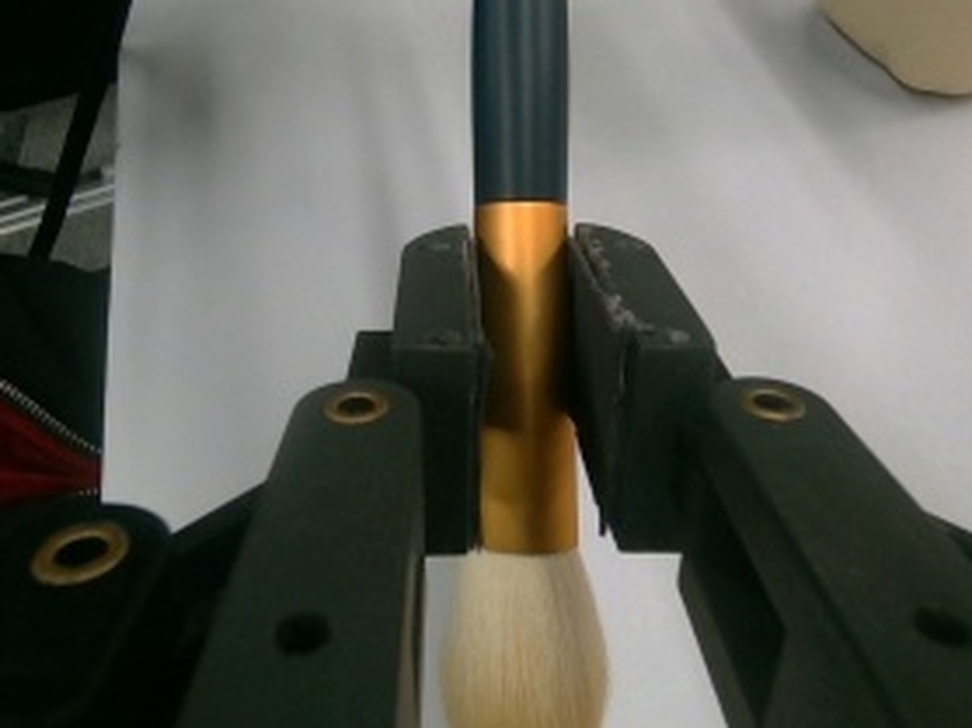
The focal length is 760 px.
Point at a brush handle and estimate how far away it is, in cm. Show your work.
Location: (520, 22)
Edges: (475, 53), (566, 53)
Apparent size = 566 - 475 = 91 px
Physical size ~ 1.1 cm
Depth = focal length * physical size / apparent size = 760 * 1.1 / 91 = 9.2 cm
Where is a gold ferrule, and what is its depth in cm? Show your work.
Location: (527, 454)
Edges: (522, 203), (530, 551)
Apparent size = sqrt((530 - 522)**2 + (551 - 203)**2) = 348 px
Physical size ~ 4.1 cm
Depth = focal length * physical size / apparent size = 760 * 4.1 / 348 = 9.0 cm
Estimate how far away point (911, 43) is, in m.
0.253
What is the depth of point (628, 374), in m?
0.075
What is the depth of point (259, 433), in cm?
23.2
